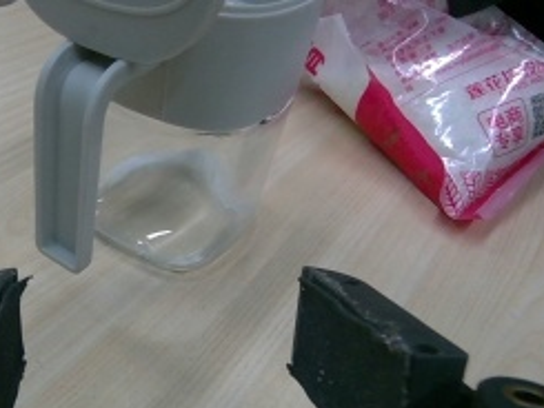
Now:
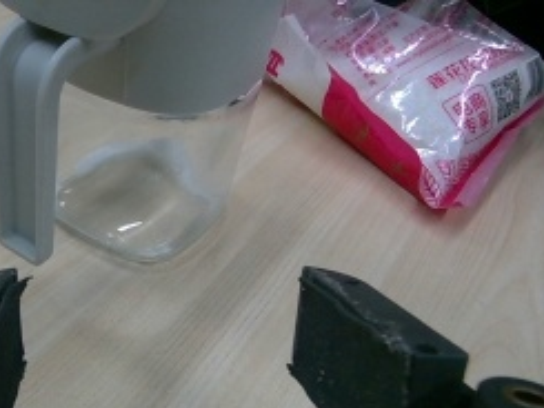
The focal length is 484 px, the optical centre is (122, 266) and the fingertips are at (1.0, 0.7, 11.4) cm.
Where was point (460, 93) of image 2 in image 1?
[496, 105]
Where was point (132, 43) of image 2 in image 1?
[173, 65]
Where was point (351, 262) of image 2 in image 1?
[380, 273]
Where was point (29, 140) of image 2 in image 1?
[75, 156]
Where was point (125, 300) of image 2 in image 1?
[158, 307]
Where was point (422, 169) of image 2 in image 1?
[446, 179]
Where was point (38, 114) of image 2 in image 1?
[84, 132]
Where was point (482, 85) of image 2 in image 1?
[522, 99]
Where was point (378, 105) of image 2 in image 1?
[412, 111]
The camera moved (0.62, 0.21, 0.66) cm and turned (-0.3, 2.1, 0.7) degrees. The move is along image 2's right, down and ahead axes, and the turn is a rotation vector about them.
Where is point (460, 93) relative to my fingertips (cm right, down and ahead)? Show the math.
Same point in image 1: (496, 105)
Lens distortion: small
Without the rotation = (496, 105) rotated by (0.3, -2.1, -0.7) degrees = (467, 102)
Parallax in y = 102 - 93 = 9 px, too small to triangulate
Depth ≈ 24.2 cm
Right of the camera ≈ 17.1 cm
Down from the camera ≈ -8.8 cm
Offset = (right, down, depth) - fingertips = (17.1, -8.8, 24.2) - (1.0, 0.7, 11.4) = (16.1, -9.5, 12.8) cm
Is that point where the fingertips would close? no
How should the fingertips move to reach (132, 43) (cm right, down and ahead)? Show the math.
Same point in image 1: (173, 65)
Lens distortion: small
Without the rotation = (173, 65) rotated by (0.3, -2.1, -0.7) degrees = (153, 62)
Parallax in x = 153 - 132 = 21 px
Pixels from centre = 153 - 122 = 31 px
Depth = (focal length · move right - pixels from centre · move ahead) / parallax = (484 · 0.62 - 31 · 0.66) / 21 = (300.08 - 20.46) / 21 = 279.62 / 21 = 13.3 cm
Right of the camera = (x - centre x) · depth / focal length = (132 - 122) · 13.3 / 484 = 0.3 cm
Down from the camera = (y - centre y) · depth / focal length = (43 - 266) · 13.3 / 484 = -6.1 cm
Offset = (right, down, depth) - fingertips = (0.3, -6.1, 13.3) - (1.0, 0.7, 11.4) = (-0.7, -6.8, 1.9) cm
Is that point where the fingertips would close? no
